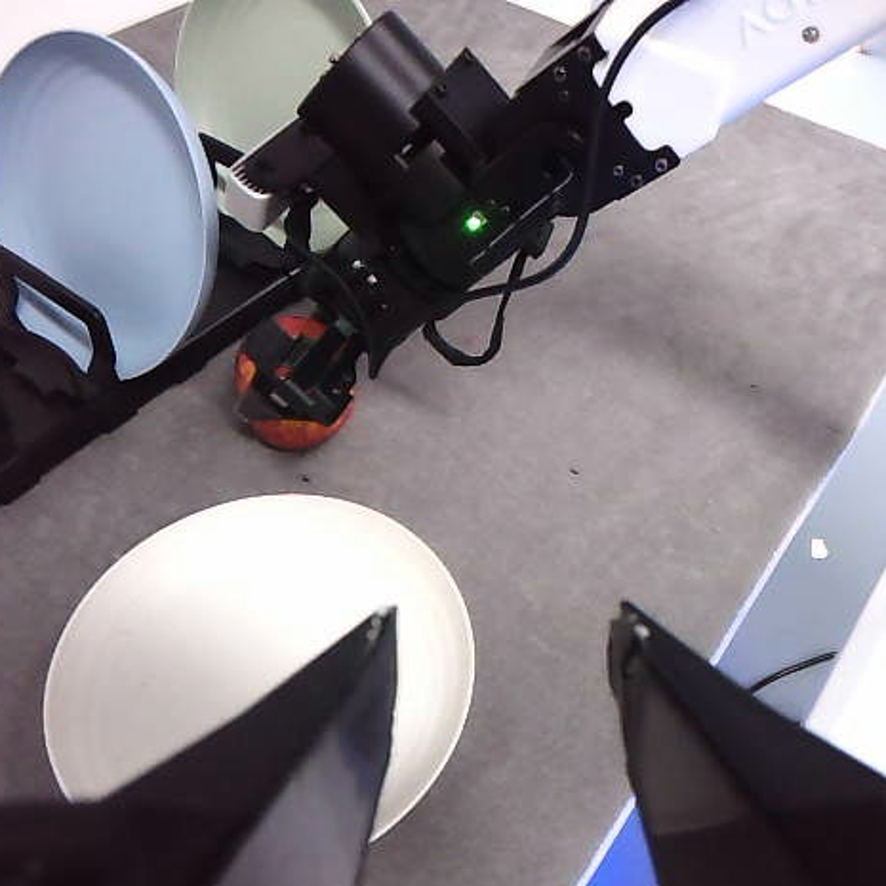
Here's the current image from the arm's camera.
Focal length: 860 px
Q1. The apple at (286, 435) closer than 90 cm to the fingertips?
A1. Yes.

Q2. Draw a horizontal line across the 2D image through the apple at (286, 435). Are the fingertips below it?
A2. Yes.

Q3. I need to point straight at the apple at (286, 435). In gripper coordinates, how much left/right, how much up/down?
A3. Left 13.2 cm / down 9.7 cm.

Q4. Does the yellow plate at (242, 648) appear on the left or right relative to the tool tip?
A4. Left.

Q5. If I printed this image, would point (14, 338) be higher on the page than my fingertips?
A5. Yes.

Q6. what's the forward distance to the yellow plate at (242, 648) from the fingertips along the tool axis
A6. 28.1 cm.

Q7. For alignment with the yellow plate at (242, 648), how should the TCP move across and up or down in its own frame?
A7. Left 13.7 cm / down 17.8 cm.

